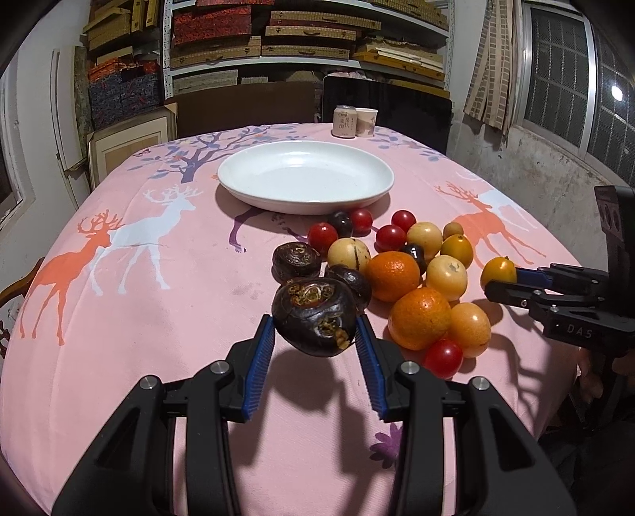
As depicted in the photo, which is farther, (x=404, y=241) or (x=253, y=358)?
(x=404, y=241)

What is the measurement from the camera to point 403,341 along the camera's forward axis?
0.151 metres

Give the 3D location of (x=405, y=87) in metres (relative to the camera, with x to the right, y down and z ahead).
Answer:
(0.595, -1.139, 1.213)

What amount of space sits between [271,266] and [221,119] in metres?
1.357

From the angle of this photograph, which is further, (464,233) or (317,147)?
(317,147)

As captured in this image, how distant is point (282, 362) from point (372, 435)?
0.076 m

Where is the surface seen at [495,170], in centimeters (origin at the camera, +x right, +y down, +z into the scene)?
(123.8, -62.0, 123.4)

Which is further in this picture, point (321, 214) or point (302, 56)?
point (302, 56)

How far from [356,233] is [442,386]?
217 millimetres

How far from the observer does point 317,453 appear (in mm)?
107

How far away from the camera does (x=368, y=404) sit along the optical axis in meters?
0.132

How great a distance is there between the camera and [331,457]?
104mm

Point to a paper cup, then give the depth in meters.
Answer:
(366, 121), 0.601 meters

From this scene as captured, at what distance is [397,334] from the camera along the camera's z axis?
15.3cm

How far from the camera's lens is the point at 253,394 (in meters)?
0.070

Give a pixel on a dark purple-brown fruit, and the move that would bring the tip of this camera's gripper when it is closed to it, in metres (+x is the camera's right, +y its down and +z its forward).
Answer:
(314, 314), offset (0.000, -0.011, -0.022)

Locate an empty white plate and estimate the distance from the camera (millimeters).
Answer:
[254, 197], 253 millimeters

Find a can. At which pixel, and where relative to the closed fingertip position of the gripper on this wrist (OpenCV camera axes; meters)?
[344, 122], offset (0.084, -0.411, 0.450)

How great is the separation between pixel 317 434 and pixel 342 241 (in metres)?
0.153

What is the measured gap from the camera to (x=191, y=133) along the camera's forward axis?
1159 mm

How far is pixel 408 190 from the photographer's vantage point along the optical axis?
0.374m
